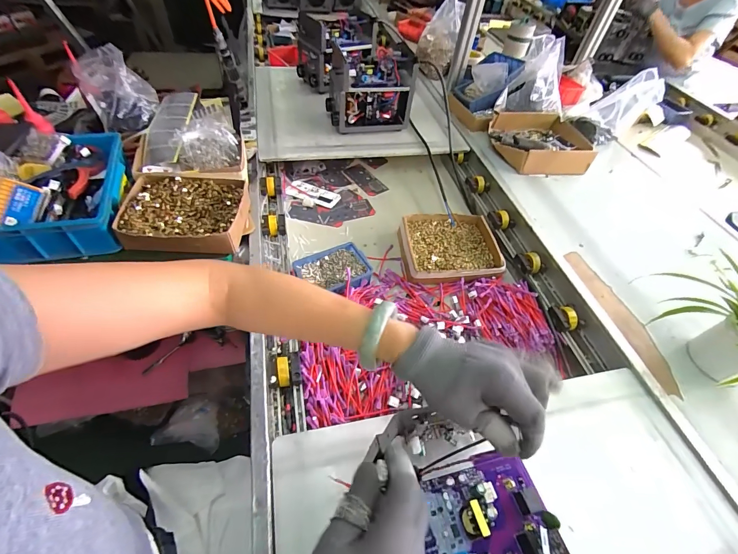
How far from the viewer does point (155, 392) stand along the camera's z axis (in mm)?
887

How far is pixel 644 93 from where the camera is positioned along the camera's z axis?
3.340ft

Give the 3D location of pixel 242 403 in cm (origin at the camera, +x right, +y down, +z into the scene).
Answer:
(-42.3, 42.3, 116.2)

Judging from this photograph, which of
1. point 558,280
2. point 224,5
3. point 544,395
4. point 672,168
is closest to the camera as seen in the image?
point 544,395

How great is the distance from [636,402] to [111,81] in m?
1.271

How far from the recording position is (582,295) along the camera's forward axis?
0.689 m

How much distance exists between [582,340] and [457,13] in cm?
121.8

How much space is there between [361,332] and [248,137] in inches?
32.71

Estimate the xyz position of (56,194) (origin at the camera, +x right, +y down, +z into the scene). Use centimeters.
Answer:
(-59.0, -15.6, 65.6)

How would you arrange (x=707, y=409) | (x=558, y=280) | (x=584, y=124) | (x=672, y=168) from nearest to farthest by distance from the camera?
(x=707, y=409)
(x=558, y=280)
(x=584, y=124)
(x=672, y=168)

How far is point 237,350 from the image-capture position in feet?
3.244

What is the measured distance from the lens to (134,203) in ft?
2.192

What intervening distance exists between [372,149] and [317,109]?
0.901 feet

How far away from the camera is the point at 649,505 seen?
470 mm

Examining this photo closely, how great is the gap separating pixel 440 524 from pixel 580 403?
36.5 centimetres

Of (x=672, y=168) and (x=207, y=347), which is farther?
(x=672, y=168)

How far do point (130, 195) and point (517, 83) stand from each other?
1109mm

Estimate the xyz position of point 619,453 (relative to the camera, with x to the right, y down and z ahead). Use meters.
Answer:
(0.367, 0.258, 0.509)

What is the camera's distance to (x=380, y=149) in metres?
1.003

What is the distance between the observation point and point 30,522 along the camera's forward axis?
0.645 feet

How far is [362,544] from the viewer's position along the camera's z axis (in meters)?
0.243

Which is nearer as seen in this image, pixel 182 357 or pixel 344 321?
pixel 344 321

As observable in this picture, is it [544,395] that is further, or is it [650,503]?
[650,503]
